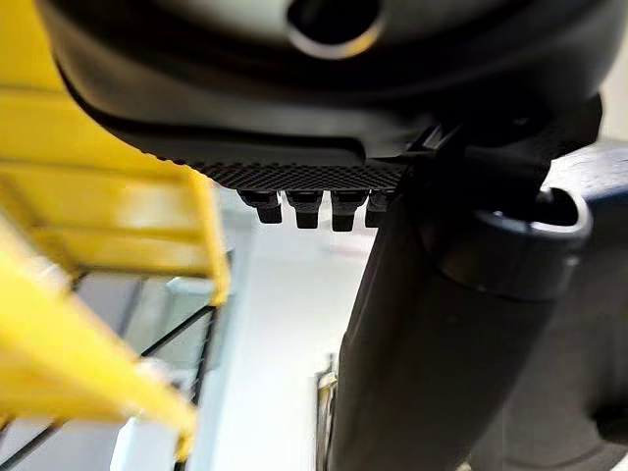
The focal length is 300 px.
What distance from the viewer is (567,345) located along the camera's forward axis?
10.5cm

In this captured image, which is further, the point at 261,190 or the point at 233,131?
the point at 261,190

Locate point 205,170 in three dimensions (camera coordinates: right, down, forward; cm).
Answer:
(-3.3, -2.1, 7.9)

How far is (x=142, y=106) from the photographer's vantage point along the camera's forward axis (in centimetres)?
5.7

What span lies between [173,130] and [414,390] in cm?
7.7

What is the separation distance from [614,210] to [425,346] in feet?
0.253

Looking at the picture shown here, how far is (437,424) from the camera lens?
7.0 cm

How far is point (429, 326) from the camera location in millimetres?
62

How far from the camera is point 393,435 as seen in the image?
74 millimetres

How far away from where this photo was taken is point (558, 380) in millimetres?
113

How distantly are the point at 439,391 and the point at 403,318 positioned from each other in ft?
0.065

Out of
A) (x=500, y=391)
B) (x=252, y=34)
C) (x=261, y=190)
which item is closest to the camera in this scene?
(x=252, y=34)

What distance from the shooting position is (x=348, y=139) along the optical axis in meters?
0.060

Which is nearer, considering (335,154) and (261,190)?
(335,154)

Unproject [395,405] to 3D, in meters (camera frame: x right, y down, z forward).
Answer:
(0.016, 0.038, 0.071)

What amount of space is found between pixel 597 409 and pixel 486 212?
0.436ft

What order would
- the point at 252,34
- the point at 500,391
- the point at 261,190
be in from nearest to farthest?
the point at 252,34 → the point at 500,391 → the point at 261,190

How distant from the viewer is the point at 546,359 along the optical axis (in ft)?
0.354

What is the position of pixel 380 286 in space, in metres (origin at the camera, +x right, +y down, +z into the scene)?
(0.012, 0.009, 0.068)

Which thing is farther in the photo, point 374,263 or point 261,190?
point 261,190

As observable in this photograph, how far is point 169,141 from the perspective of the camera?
0.205 feet

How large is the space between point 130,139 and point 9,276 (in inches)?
7.04

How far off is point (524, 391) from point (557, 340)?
2.6 centimetres
